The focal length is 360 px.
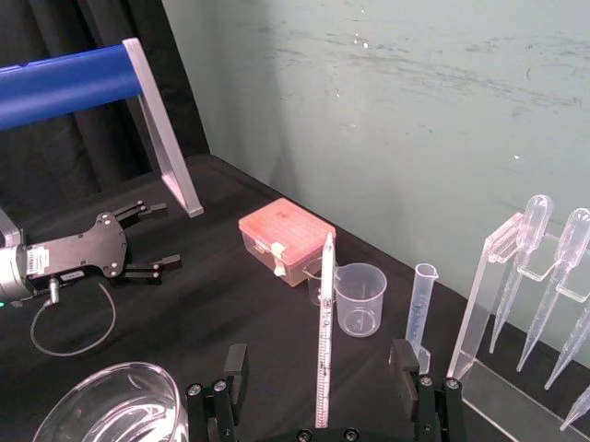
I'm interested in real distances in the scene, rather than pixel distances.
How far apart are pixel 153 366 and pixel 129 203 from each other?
0.502 m

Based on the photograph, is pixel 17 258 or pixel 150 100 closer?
pixel 17 258

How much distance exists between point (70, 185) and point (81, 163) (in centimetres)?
8.6

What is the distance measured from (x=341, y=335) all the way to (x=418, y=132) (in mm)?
453

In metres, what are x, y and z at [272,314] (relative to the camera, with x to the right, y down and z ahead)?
(-0.032, 0.108, 0.446)

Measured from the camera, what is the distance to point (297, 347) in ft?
1.330

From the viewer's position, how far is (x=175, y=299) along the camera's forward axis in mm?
481

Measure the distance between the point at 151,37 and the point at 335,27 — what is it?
412 mm

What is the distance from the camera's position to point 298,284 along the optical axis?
48.2cm

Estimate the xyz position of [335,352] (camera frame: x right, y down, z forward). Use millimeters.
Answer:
(40, 137, 396)

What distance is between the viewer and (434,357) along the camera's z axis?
0.378 meters

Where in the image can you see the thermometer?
[325, 305]

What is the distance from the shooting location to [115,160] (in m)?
1.035

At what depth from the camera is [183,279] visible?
1.675 ft

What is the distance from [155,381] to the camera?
27.0 centimetres

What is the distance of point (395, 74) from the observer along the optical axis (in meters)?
0.673

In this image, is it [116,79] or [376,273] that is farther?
[116,79]

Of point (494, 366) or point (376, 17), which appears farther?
point (376, 17)
